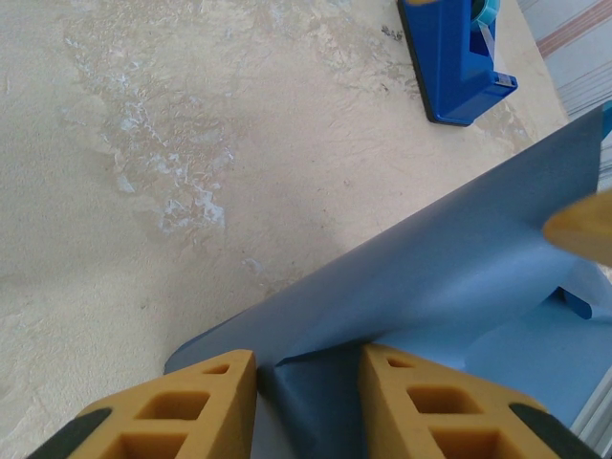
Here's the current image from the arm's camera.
Prompt: What distance separates the table at (191,143) from the camera? Answer in inches.
Response: 9.6

Prompt: What distance separates the spot at (260,356) from the camera? Answer in inches.
Response: 3.7

Prompt: What distance separates the paper at (449,258) from the camera? Answer in inches.
Response: 3.1

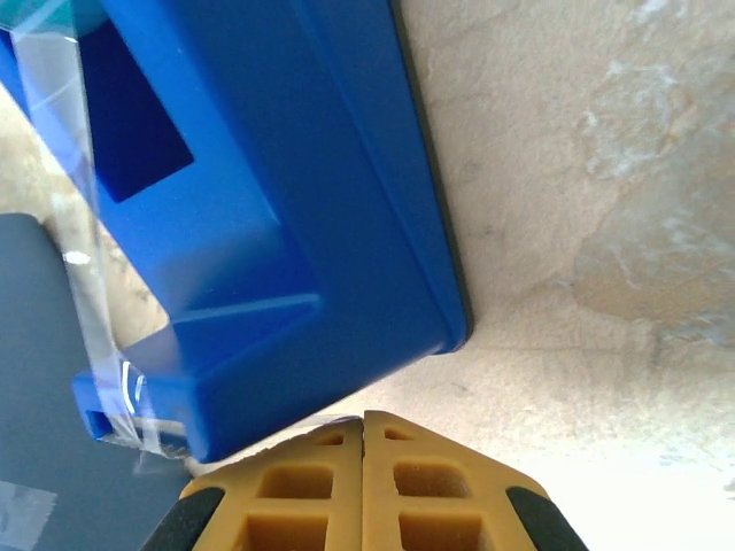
Prompt: What distance separates the spot at (734,201) from the camera? Answer in inches.
Response: 3.0

Prompt: What distance separates the spot at (346,225) from the camera? Answer in inches.
Response: 3.1

Prompt: What distance separates the blue tape dispenser at (264,195) from the camera? Answer in inches.
Response: 2.7

